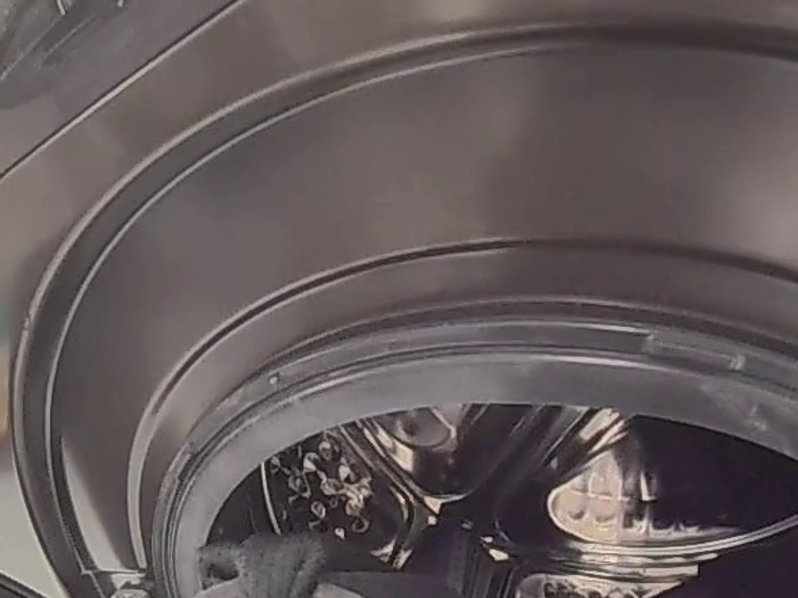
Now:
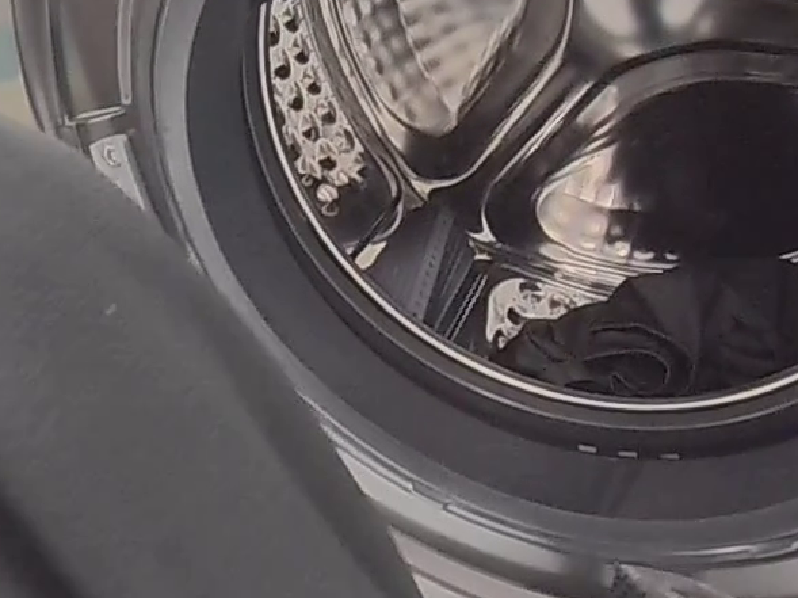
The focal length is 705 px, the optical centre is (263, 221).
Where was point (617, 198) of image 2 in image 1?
[635, 490]
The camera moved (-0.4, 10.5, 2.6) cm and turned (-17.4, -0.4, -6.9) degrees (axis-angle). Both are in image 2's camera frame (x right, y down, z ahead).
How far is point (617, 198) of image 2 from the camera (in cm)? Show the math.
In image 1: (635, 490)
Lens distortion: too large to triangulate
Estimated depth ≈ 52.1 cm
